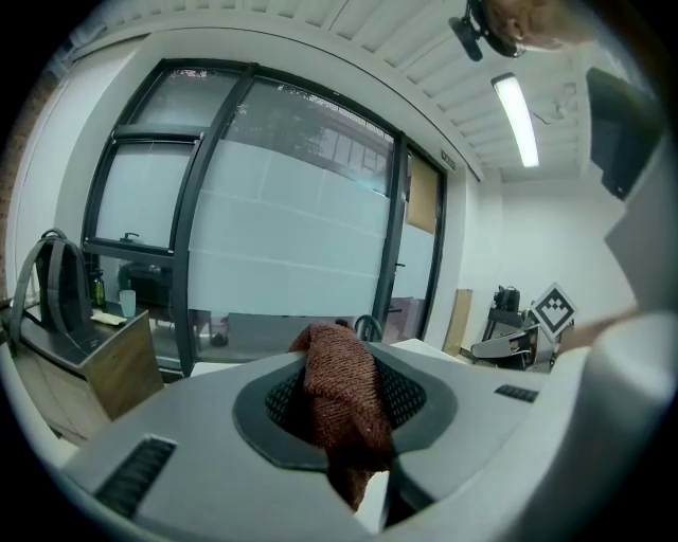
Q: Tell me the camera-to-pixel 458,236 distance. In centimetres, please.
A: 176
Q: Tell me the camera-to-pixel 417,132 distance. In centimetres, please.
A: 133
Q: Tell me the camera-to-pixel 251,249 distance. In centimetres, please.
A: 97
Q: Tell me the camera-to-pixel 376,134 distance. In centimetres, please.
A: 130
